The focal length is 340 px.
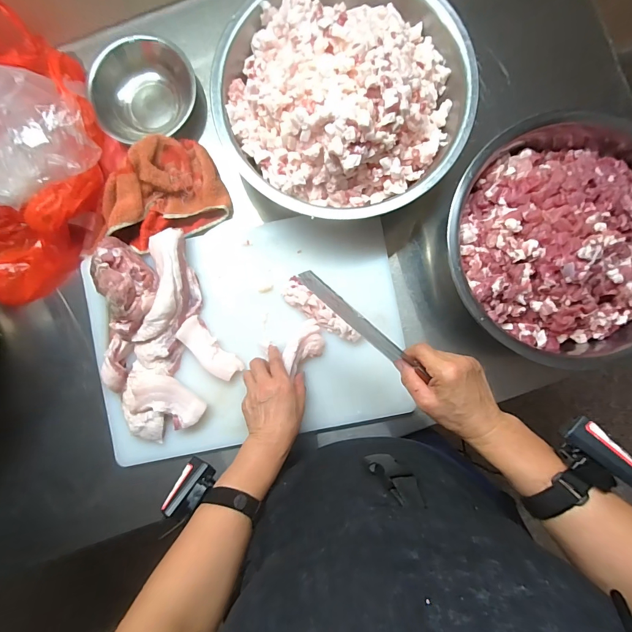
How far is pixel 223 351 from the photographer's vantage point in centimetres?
54.0

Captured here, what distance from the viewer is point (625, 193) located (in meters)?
0.476

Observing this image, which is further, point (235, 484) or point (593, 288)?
point (593, 288)

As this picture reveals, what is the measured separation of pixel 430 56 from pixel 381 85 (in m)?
0.138

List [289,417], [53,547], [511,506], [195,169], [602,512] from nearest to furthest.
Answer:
1. [602,512]
2. [511,506]
3. [289,417]
4. [195,169]
5. [53,547]

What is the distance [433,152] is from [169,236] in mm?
393

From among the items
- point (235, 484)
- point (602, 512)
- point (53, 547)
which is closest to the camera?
point (602, 512)

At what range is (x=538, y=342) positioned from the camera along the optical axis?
20.09 inches

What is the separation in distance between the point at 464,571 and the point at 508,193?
0.453 meters

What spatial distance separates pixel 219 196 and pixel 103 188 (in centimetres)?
16.9

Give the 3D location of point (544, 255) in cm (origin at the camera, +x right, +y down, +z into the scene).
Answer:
(30.0, -7.9, 46.5)

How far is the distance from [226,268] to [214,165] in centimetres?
16.8

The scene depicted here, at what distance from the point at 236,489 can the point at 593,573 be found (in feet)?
1.132

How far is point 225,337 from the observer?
1.783 ft

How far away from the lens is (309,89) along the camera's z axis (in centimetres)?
42.0

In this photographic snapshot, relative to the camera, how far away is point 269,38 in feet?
1.536

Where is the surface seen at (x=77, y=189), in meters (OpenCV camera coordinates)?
(-0.345, -0.182, 0.480)

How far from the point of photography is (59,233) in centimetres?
49.0

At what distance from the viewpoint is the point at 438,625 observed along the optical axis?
0.180 meters

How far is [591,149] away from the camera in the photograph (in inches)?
19.31

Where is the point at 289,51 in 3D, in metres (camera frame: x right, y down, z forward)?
(-0.035, -0.343, 0.446)

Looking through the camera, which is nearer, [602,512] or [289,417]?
[602,512]
